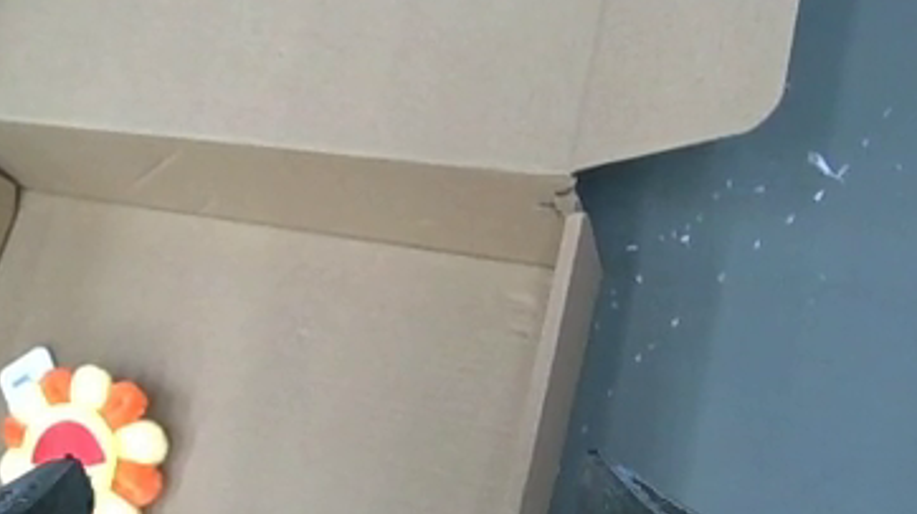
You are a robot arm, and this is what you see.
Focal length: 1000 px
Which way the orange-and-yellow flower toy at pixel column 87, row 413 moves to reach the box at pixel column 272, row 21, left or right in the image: right.
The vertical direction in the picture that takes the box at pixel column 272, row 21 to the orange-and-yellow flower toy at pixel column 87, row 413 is down.
